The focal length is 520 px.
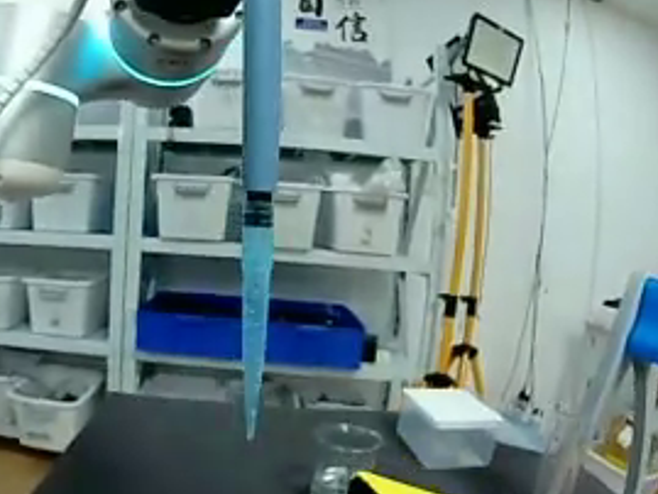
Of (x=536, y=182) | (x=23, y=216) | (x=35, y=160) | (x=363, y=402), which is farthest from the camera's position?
(x=536, y=182)

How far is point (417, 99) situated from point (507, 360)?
4.795 feet

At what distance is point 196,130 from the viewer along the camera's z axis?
181.5 cm

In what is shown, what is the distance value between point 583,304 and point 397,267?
147.9cm

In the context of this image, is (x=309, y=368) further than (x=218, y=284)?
No

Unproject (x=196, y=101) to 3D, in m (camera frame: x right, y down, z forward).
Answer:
(-0.465, -0.547, 1.823)

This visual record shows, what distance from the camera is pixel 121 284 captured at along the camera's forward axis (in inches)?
70.77

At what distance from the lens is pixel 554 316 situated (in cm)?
268.1

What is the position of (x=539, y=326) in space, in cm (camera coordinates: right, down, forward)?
(118.4, 39.1, 266.1)

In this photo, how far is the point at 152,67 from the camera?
354mm

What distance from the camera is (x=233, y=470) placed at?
54.0 centimetres

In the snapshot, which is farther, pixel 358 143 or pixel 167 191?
pixel 358 143

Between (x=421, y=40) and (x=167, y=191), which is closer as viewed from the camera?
(x=167, y=191)

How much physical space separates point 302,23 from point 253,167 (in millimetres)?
2520

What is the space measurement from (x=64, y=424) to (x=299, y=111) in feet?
4.862

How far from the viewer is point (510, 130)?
8.499ft

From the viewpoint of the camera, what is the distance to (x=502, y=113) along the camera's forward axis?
8.479 ft

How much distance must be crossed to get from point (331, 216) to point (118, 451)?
1.450m

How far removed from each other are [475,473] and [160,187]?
149.1cm

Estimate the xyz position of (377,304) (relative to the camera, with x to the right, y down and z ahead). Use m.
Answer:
(0.241, 0.269, 2.488)

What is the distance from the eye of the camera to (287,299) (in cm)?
243.0

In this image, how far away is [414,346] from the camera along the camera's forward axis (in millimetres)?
2385

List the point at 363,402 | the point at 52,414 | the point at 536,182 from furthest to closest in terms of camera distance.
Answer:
the point at 536,182 → the point at 363,402 → the point at 52,414
